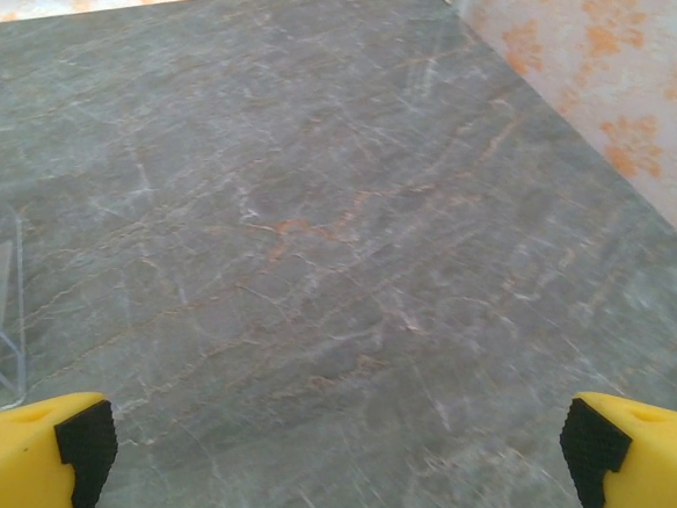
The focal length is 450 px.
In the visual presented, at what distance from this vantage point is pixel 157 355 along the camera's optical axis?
194 mm

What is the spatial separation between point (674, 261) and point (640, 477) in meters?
0.21

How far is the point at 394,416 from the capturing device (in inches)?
7.28

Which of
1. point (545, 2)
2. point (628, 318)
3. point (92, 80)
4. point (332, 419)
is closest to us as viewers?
point (332, 419)

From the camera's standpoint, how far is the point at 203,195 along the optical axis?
0.25 meters

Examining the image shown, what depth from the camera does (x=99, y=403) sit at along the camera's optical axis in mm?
88

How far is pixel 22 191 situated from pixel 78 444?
0.700 feet

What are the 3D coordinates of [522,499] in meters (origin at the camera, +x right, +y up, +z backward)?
(0.069, -0.092, -0.170)

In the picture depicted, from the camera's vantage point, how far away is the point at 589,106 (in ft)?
1.19

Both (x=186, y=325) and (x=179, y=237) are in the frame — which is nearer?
(x=186, y=325)

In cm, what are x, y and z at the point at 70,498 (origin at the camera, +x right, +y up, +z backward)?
(-4.7, -4.3, -8.0)

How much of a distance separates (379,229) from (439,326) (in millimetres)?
61

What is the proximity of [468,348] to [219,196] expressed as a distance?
0.15 metres

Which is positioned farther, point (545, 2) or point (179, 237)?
point (545, 2)

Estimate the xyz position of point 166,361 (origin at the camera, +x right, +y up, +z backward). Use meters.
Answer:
(-0.073, -0.045, -0.193)

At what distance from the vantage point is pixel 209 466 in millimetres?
170

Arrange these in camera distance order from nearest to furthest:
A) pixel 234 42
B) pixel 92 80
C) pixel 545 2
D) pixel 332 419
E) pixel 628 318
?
pixel 332 419 → pixel 628 318 → pixel 92 80 → pixel 234 42 → pixel 545 2

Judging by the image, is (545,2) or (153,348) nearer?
(153,348)

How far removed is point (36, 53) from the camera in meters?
0.32

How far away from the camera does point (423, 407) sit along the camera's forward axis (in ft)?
0.62

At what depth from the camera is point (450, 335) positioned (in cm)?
20.7

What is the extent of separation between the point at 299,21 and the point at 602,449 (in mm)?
367

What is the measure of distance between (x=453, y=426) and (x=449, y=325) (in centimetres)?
4.5
